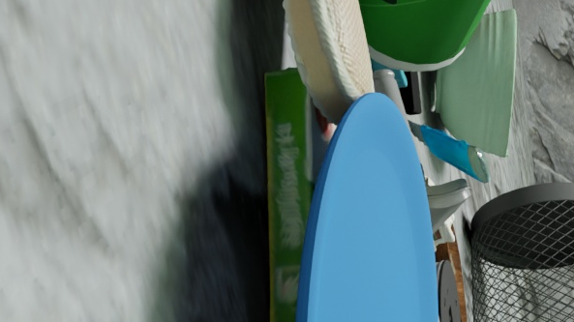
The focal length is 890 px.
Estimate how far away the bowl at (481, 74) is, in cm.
90.0
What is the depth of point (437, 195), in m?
0.580
